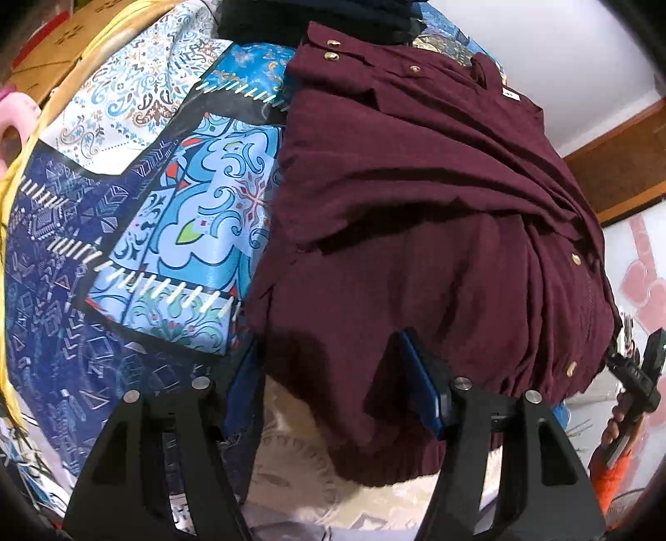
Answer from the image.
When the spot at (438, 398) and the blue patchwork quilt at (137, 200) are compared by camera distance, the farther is the blue patchwork quilt at (137, 200).
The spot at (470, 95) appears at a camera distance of 195 mm.
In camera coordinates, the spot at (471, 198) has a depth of 127 mm.
